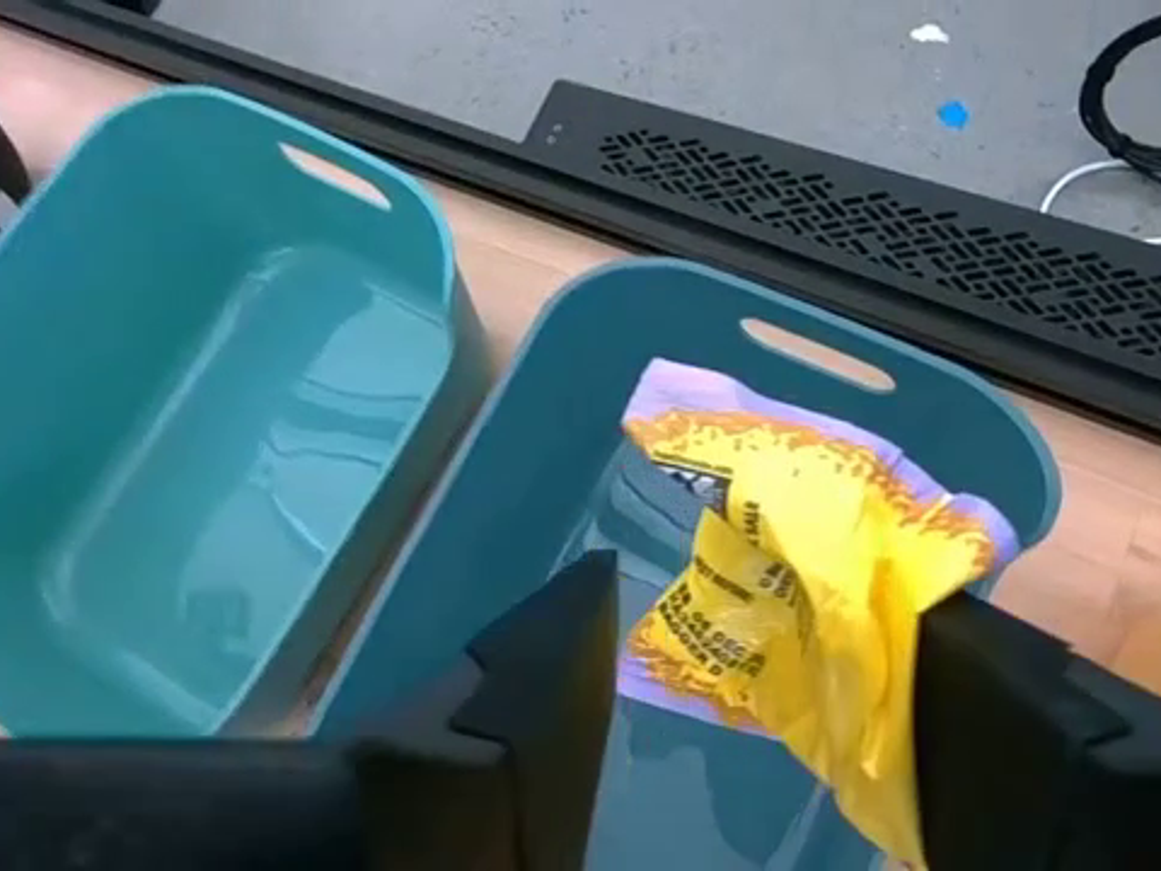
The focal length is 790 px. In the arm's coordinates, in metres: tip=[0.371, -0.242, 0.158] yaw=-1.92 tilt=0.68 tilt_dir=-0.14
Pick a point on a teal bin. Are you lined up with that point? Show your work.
Teal bin: at (189, 383)
Where the gripper would land if lowered straight down: (746, 577)
Gap right in the picture ≈ -0.231 m
Gap up in the picture ≈ 0.099 m
Picture right, in the arm's axes = (cos(yaw), sin(yaw)) = (cos(-1.92), sin(-1.92)) = (-0.342, -0.940)
Picture up, in the arm's axes = (-sin(yaw), cos(yaw)) = (0.940, -0.342)
Move = gap right × picture right + gap up × picture up = -0.231 × (-0.342, -0.940) + 0.099 × (0.940, -0.342) = (0.172, 0.183) m
Goal = tip + move = (0.371, -0.242) + (0.172, 0.183) = (0.543, -0.059) m
Length of the move = √(0.172² + 0.183²) = 0.251 m
Lined up (within 0.02 m)? 0.251 ≥ 0.02, so no
